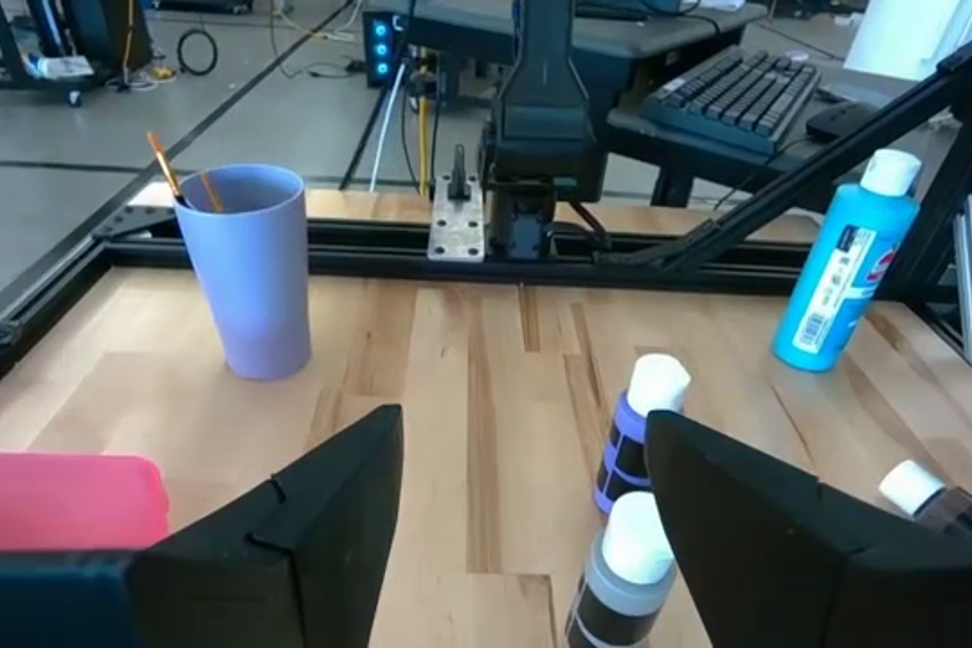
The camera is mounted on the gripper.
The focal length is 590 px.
<question>Would a robot be mistaken if it reported that the dark bottle seen at (x=942, y=504) appears left of the purple bottle seen at (x=661, y=378) in the camera image?</question>
<answer>yes</answer>
<question>If I put my fingers on the right side of the purple bottle seen at (x=661, y=378), from the camera's view, are they between the purple bottle seen at (x=661, y=378) and the dark bottle seen at (x=942, y=504)?</question>
<answer>yes</answer>
<question>To drag a selection box from the center of the purple bottle seen at (x=661, y=378) to the center of the dark bottle seen at (x=942, y=504) in top-origin pixel coordinates, would the y displacement be negative or positive?</question>
<answer>positive</answer>
